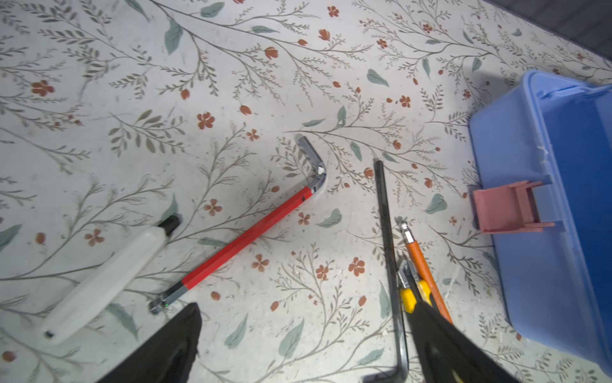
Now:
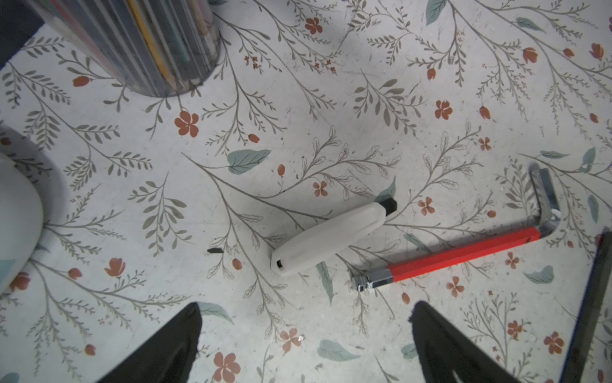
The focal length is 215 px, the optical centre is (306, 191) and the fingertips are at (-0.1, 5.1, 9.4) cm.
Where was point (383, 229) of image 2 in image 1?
[174, 246]
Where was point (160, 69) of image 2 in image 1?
out of view
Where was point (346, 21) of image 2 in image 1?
[81, 74]
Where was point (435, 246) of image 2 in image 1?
[231, 237]
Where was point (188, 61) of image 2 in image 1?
out of view
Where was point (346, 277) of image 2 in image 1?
[148, 306]
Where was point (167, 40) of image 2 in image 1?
out of view
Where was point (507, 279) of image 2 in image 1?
[304, 235]
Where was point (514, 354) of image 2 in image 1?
[328, 292]
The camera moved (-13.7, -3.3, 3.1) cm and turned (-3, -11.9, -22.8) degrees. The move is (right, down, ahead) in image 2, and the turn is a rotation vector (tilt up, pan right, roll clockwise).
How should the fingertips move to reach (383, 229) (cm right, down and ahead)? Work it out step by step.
In image 1: (174, 246)
Lens distortion: small
With the camera's turn undone = (174, 246) rotated by (3, 11.9, 22.8) degrees = (222, 188)
Shift in x = 222 − 383 = -161 px
Pixels from centre = 222 − 306 = -84 px
Depth = (focal length × move right − pixels from centre × move ahead) ÷ shift = (215 × (-13.7) − (-84) × 3.1) ÷ (-161) = (-2945.5 − (-260.4)) ÷ (-161) = -2685.1 ÷ (-161) = 16.7 cm
Right of the camera ≈ 5.9 cm
Down from the camera ≈ 2.7 cm
From the fingertips = (right, down, depth) − fingertips = (5.9, 2.7, 16.7) − (-0.1, 5.1, 9.4) = (6.0, -2.4, 7.3) cm
Would the fingertips close on that exact spot? no
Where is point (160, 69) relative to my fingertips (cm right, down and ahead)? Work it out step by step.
In image 1: out of view, so can't triangulate
Estimated depth ≈ 13.8 cm
Right of the camera ≈ -9.4 cm
Down from the camera ≈ -7.3 cm
From the fingertips = (right, down, depth) − fingertips = (-9.4, -7.3, 13.8) − (-0.1, 5.1, 9.4) = (-9.3, -12.4, 4.4) cm
Would the fingertips close on that exact spot? no
